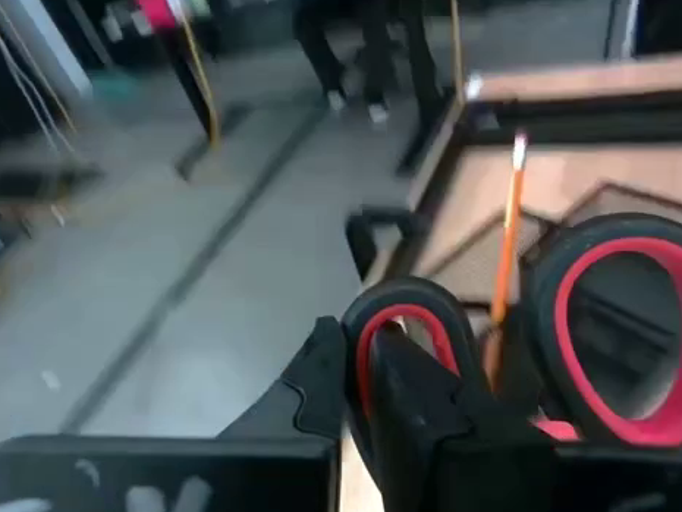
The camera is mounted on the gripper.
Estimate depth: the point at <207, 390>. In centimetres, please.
Roughly 144.3 cm
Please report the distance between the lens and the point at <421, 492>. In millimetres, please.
Roughly 63 mm
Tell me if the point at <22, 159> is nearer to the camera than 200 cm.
No
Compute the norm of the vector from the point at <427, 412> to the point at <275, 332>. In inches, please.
Roughly 59.8 in
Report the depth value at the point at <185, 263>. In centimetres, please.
Roughly 195.3 cm
